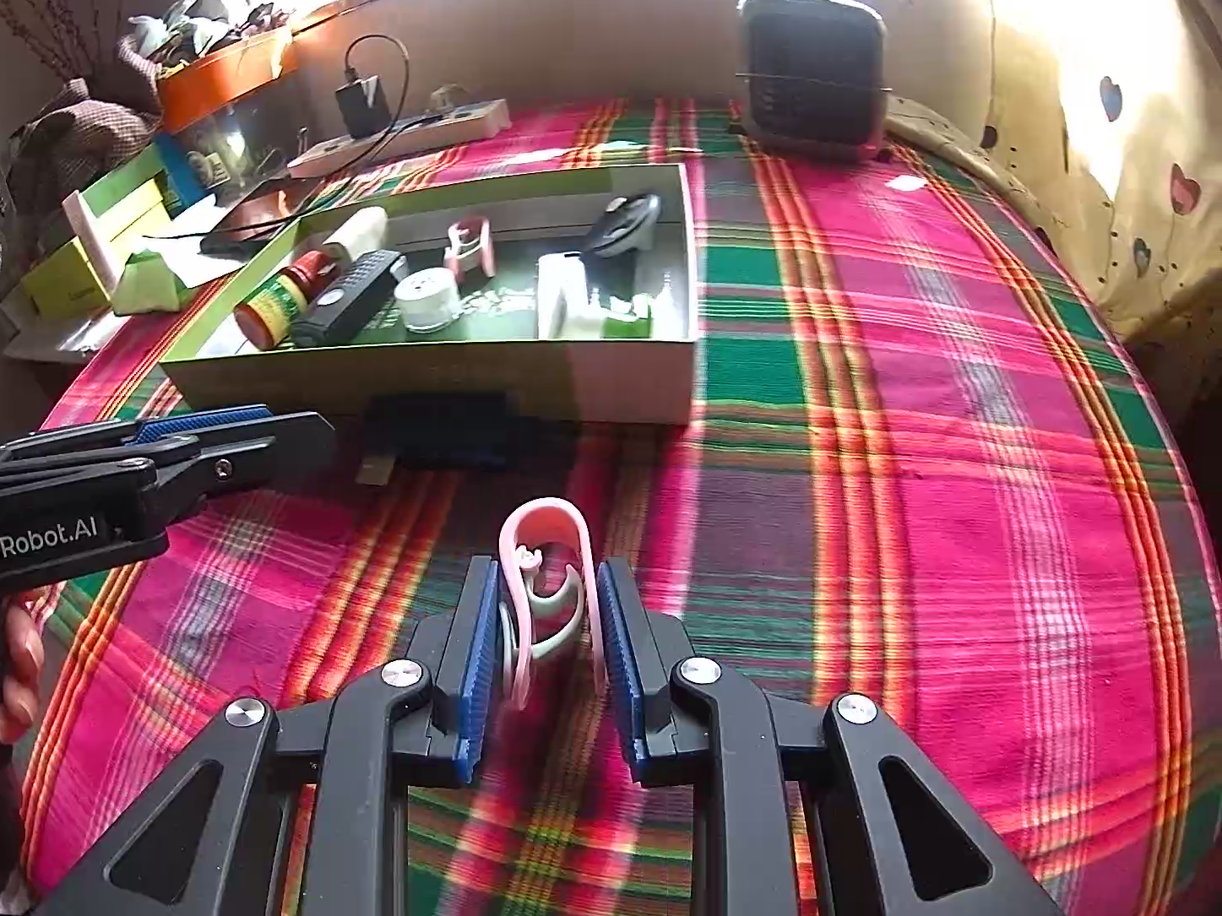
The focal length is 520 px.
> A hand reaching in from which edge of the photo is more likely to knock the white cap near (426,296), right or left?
left
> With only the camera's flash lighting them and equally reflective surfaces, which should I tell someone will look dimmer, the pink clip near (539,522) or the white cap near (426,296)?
the white cap
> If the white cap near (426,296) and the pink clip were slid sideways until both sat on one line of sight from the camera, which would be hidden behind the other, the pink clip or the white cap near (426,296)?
the white cap
